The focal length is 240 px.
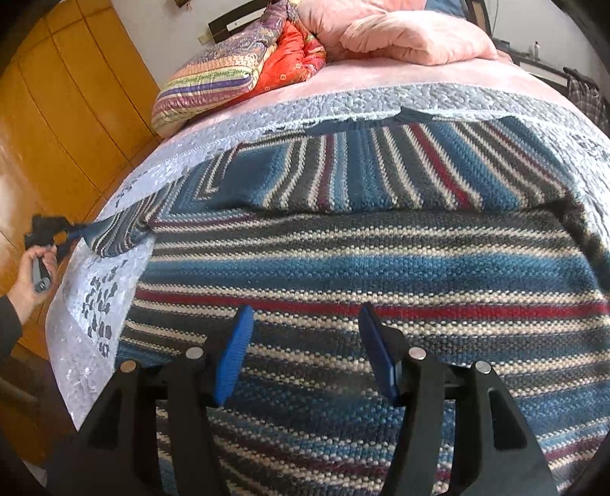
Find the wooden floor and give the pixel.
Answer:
[56,114]

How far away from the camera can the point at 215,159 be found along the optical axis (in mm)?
382

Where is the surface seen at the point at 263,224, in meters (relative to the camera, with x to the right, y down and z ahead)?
(-0.043, -0.024, 0.242)

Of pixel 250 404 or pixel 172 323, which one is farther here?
pixel 172 323

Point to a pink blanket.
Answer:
(413, 37)

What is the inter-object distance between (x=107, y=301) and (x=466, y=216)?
481mm

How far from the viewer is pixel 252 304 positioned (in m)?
0.183

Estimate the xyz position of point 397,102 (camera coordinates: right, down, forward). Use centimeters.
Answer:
(16.6, -26.2, 34.3)

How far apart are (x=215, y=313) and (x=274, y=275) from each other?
0.063 metres

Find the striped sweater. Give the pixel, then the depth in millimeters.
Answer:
[363, 260], 178 millimeters

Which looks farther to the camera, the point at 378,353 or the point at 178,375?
the point at 378,353

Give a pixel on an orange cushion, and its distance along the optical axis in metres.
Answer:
(294,56), 0.608 metres

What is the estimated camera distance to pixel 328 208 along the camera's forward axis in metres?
0.208

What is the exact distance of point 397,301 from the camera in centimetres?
14.8

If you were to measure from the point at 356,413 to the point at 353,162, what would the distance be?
0.230 meters

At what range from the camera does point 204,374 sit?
6.6 cm

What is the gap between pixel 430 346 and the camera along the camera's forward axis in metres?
0.121

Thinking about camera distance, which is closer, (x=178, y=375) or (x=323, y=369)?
(x=178, y=375)

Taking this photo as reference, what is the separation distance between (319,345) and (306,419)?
5.1cm

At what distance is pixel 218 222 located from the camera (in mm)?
265

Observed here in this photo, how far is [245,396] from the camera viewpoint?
0.453 ft
